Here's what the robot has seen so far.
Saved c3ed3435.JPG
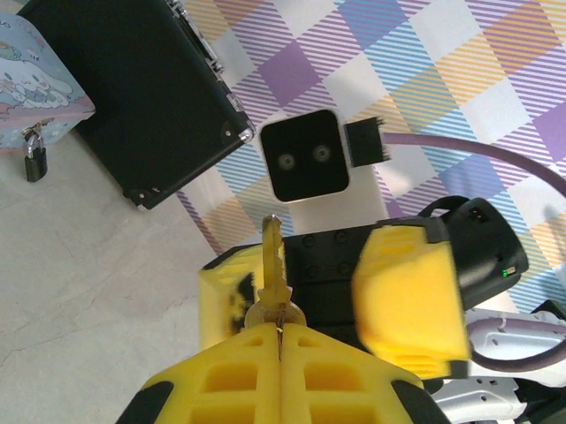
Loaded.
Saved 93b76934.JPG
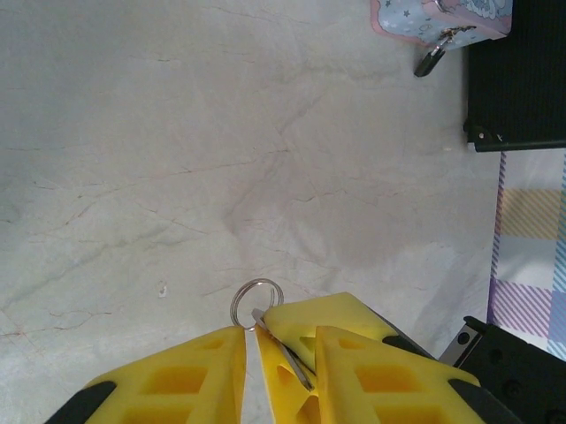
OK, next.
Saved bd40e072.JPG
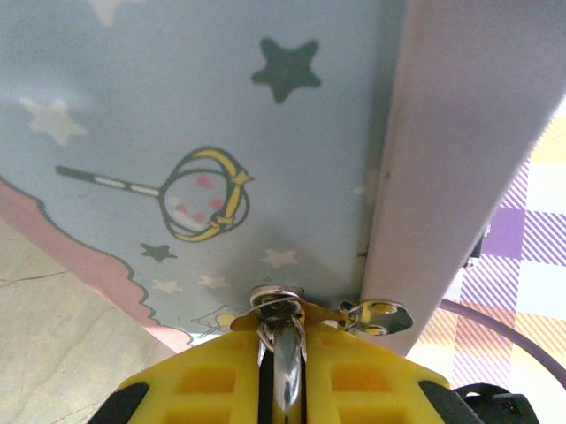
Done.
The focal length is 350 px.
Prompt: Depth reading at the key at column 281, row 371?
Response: About 62mm

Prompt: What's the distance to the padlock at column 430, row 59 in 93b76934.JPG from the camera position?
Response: About 407mm

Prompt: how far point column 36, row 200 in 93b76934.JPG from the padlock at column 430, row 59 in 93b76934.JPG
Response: About 420mm

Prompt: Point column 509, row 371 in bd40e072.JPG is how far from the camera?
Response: About 570mm

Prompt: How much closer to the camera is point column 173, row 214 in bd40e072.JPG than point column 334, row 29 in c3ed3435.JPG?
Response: 557mm

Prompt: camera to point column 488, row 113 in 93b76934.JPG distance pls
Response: About 475mm

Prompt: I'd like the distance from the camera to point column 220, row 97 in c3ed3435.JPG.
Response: About 450mm

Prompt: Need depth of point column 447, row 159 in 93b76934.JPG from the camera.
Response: About 494mm

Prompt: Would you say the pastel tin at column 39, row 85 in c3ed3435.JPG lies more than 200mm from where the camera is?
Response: Yes

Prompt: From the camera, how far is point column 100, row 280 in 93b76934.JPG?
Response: About 231mm

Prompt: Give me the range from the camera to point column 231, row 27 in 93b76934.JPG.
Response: About 274mm

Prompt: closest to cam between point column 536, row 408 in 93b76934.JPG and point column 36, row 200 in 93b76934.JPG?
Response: Point column 536, row 408 in 93b76934.JPG

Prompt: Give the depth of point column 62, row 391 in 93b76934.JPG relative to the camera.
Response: About 223mm

